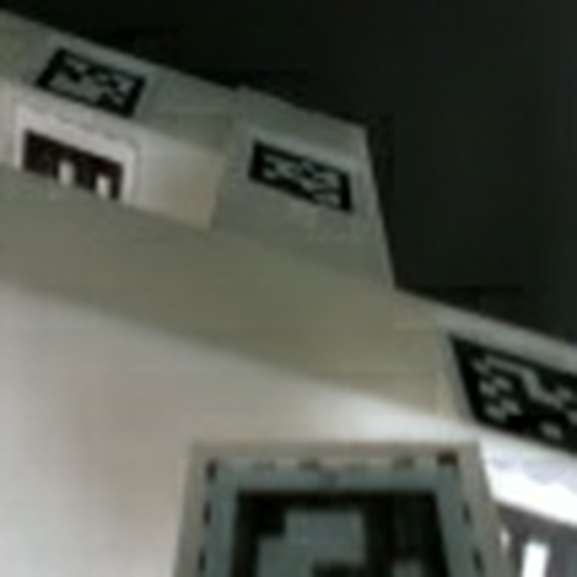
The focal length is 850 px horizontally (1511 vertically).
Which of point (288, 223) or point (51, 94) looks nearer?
point (288, 223)

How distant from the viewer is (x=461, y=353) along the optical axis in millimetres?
123

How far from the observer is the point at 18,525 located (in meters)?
0.11

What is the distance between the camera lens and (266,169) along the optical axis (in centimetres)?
16.4

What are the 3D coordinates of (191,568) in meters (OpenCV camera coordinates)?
(-0.008, 0.014, 0.073)

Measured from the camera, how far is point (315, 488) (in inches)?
3.13

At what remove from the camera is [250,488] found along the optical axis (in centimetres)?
8.0

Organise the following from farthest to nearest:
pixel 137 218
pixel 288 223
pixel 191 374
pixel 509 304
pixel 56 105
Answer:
pixel 509 304
pixel 56 105
pixel 288 223
pixel 137 218
pixel 191 374

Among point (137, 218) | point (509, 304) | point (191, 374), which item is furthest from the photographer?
point (509, 304)

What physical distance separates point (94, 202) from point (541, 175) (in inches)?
4.58

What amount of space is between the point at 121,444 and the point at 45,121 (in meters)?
0.07

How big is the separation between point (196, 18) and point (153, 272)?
87 millimetres

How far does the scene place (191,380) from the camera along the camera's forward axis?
4.15 inches

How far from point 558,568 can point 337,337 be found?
0.03m

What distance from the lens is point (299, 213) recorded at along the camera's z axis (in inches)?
6.00

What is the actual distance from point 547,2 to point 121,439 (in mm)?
128

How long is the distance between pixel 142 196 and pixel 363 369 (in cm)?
7.5

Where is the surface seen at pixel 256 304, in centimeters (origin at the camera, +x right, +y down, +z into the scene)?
(-0.4, 0.1, 11.6)

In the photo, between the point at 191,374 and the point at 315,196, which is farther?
the point at 315,196

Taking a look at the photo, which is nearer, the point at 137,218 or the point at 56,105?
the point at 137,218

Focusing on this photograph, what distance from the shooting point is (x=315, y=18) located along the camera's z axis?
0.642ft

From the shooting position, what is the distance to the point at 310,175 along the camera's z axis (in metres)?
0.17

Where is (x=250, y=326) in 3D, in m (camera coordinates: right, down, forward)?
(-0.005, 0.003, 0.112)
